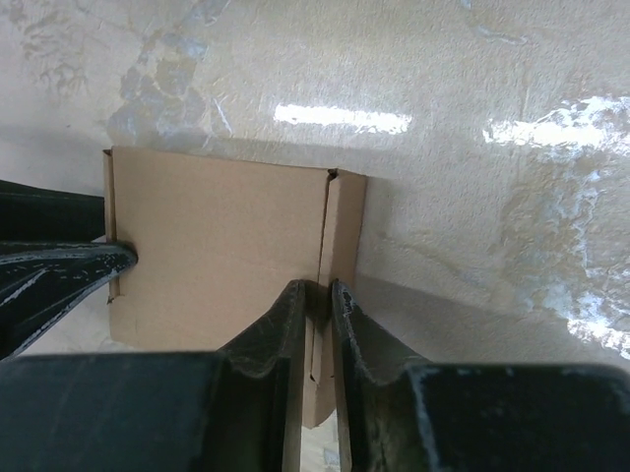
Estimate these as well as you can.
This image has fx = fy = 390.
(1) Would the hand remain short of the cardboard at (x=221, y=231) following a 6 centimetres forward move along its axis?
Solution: No.
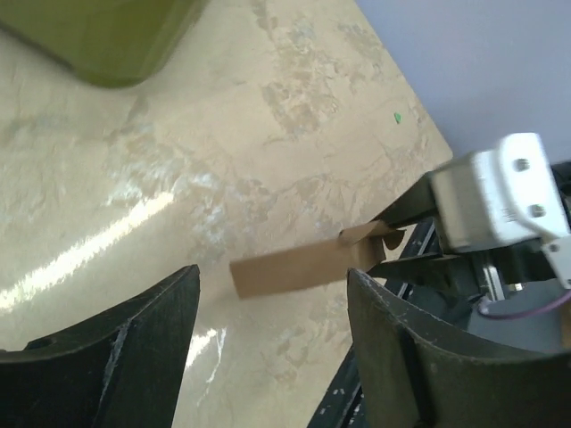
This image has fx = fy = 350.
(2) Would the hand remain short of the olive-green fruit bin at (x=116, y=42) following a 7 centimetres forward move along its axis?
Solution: Yes.
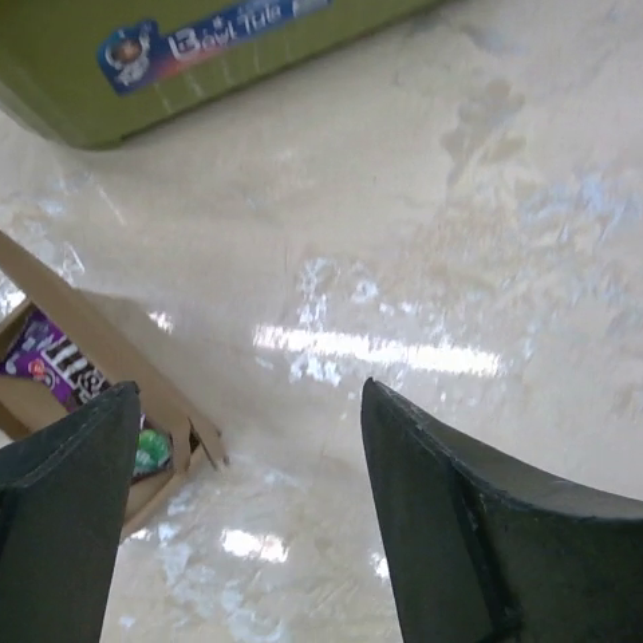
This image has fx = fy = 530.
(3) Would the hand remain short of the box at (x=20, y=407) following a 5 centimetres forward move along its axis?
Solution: Yes.
